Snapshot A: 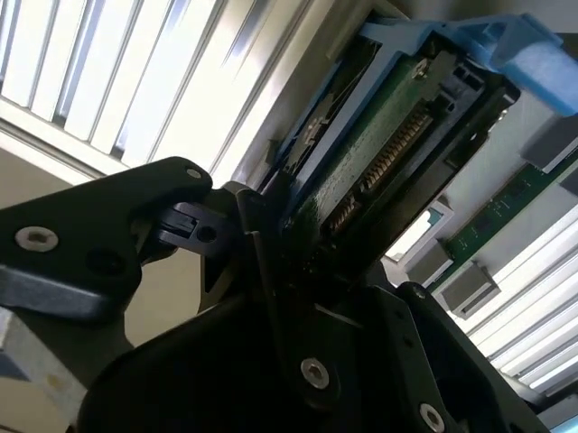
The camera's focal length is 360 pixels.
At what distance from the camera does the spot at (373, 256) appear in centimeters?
10.4cm
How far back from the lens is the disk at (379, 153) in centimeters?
10.1cm
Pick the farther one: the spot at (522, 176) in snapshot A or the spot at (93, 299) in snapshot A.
The spot at (522, 176) in snapshot A
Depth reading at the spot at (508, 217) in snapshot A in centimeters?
22.8cm
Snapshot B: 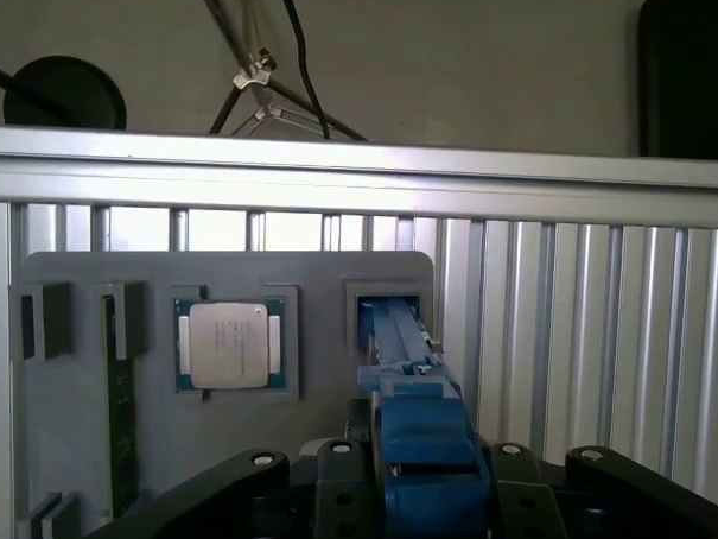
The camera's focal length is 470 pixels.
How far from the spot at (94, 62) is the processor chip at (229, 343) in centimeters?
109.1cm
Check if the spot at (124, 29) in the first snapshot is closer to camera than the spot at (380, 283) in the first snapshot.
No
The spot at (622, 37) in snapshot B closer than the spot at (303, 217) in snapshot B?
No
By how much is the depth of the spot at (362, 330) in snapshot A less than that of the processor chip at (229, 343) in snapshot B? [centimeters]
13.6cm
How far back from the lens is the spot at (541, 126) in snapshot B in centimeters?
113.7cm
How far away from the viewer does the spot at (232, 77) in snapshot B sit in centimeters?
107.1cm
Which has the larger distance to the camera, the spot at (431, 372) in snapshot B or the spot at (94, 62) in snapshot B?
The spot at (94, 62) in snapshot B
